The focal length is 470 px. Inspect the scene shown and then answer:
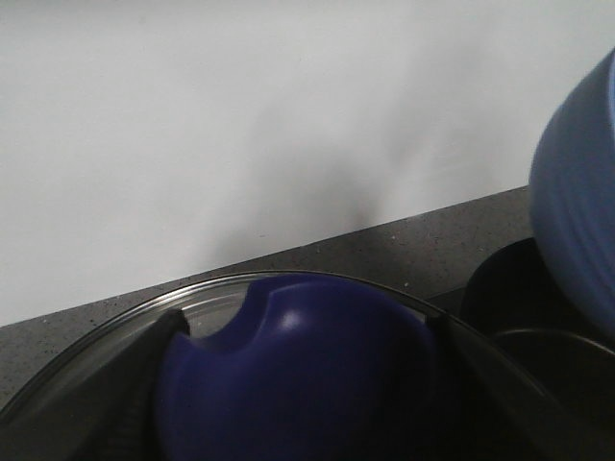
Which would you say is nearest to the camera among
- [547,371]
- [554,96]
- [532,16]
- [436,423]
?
[436,423]

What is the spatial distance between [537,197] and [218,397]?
0.148 metres

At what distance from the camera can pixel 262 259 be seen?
1.485 ft

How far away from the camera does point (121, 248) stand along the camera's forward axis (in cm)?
38.1

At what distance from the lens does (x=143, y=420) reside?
0.249 feet

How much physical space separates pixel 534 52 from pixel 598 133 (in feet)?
1.046

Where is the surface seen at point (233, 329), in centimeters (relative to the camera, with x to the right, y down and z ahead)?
(-1.6, 2.6, 10.4)

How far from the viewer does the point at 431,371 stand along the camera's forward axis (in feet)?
0.307

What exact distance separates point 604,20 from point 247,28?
0.338 metres

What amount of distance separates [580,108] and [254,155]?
0.252 m

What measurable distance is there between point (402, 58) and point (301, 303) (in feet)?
1.022

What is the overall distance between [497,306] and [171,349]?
26.9 cm

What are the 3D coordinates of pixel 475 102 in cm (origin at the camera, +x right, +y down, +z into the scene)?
(15.3, -10.0, 43.6)

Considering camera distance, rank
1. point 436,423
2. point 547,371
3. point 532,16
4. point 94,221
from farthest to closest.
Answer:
1. point 532,16
2. point 94,221
3. point 547,371
4. point 436,423

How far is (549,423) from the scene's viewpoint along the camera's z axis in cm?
6.3

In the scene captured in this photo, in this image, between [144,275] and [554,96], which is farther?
[554,96]

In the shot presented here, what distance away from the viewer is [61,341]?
376 millimetres

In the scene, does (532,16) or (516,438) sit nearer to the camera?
(516,438)

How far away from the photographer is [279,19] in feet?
1.032

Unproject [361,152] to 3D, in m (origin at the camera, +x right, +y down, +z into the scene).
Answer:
(0.048, -0.052, 0.420)

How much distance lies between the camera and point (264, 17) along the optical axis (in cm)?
31.0

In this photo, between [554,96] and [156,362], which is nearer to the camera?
[156,362]

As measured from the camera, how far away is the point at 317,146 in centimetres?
39.6
